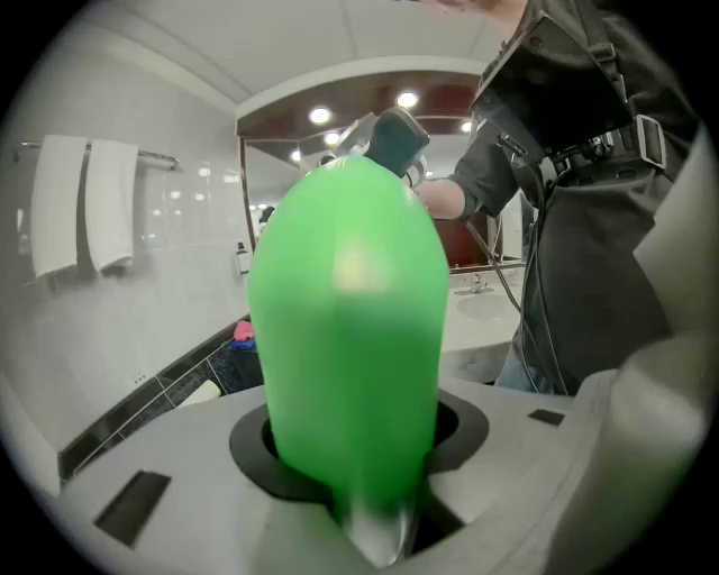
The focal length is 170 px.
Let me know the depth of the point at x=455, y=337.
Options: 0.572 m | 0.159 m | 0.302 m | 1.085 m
0.572 m
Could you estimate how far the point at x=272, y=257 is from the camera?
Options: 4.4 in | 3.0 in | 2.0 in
2.0 in
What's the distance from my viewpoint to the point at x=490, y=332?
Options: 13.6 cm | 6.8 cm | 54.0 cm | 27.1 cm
54.0 cm
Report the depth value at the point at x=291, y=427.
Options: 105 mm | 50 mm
50 mm
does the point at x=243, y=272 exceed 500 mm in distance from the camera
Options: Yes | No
Yes
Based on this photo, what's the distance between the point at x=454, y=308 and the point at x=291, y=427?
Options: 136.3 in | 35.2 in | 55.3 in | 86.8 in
35.2 in
